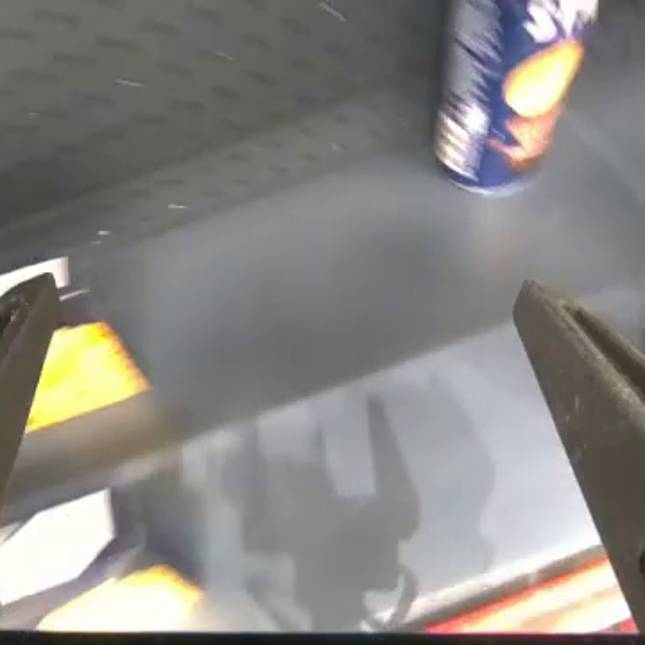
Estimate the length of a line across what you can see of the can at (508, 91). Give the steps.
Physical size: about 6.7 cm
Edges: (446, 82), (563, 99)
Apparent size = sqrt((563 - 446)^2 + (99 - 82)^2) = 118 px
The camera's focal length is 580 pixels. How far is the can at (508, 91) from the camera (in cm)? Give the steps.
Depth = focal length * physical size / apparent size = 580 * 6.7 / 118 = 32.9 cm
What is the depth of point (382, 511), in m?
0.295
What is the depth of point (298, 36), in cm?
35.5
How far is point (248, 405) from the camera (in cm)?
34.1
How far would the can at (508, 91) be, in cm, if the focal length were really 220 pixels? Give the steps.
Depth = focal length * physical size / apparent size = 220 * 6.7 / 118 = 12.5 cm
